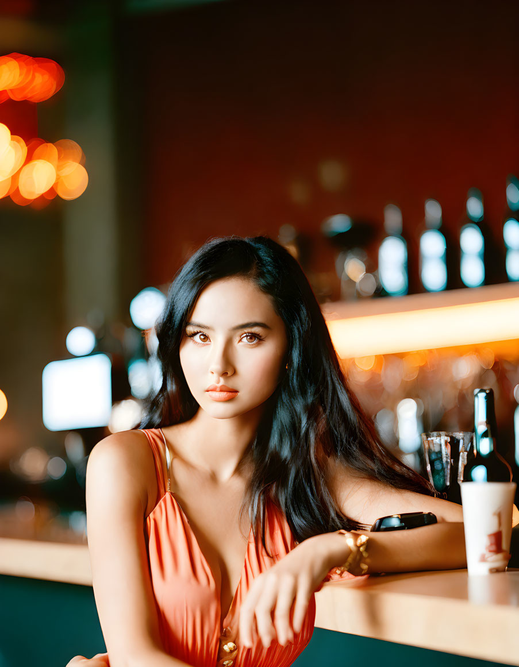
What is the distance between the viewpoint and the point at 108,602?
1039mm

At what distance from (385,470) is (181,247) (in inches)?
100

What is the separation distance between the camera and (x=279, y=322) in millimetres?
1223

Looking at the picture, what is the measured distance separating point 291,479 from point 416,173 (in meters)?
1.89

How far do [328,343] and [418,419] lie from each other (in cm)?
137

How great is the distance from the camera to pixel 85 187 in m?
4.07

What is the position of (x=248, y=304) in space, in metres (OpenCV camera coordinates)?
(-0.02, -0.05, 1.18)

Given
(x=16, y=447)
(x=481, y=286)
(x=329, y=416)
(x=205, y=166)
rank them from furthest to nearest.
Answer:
(x=16, y=447) > (x=205, y=166) > (x=481, y=286) > (x=329, y=416)

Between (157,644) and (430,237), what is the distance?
6.03 feet

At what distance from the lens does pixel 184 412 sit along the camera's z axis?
52.4 inches

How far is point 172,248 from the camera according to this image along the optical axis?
376cm

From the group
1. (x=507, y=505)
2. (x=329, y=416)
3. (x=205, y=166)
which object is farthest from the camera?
(x=205, y=166)

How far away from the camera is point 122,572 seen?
3.44 ft

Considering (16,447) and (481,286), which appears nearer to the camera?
(481,286)

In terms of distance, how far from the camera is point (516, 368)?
2.45 m

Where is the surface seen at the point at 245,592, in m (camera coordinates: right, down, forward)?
(-0.02, 0.41, 1.15)

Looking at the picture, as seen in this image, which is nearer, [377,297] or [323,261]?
[377,297]

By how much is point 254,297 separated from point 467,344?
5.14 feet

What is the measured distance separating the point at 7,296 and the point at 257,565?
3.61 meters

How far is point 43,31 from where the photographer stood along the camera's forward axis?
4289 millimetres

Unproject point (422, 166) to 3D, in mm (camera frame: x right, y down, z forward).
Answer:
(639, -655, 2832)

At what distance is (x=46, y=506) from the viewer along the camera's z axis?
292cm

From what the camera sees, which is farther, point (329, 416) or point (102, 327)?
point (102, 327)
